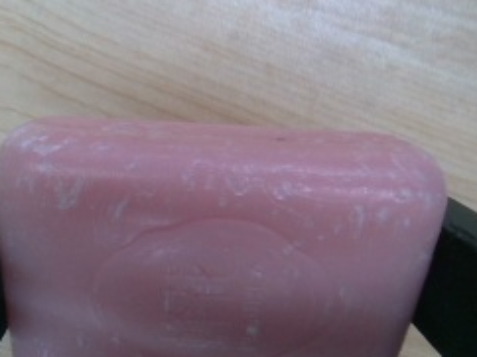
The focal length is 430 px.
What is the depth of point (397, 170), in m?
0.07
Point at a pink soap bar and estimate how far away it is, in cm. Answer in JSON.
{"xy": [215, 247], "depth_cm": 7.0}
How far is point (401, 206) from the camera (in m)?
0.07
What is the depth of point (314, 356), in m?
0.08
